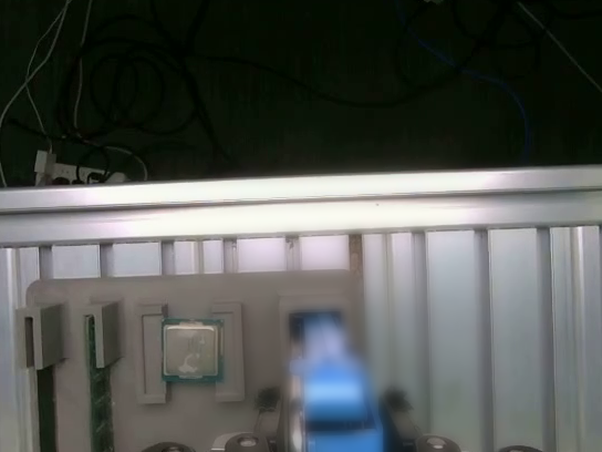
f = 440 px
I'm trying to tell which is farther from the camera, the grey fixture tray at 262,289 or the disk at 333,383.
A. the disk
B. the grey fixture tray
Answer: B.
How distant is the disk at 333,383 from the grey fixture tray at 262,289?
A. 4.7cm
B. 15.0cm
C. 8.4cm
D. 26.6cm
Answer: B.
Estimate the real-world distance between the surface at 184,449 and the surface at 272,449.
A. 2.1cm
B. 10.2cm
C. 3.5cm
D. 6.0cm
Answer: A.
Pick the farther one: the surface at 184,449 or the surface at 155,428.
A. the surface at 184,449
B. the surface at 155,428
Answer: B.
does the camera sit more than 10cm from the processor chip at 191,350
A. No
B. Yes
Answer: B.
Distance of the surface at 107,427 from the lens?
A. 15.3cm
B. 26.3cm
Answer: B.
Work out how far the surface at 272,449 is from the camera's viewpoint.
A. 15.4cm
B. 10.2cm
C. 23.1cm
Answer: B.
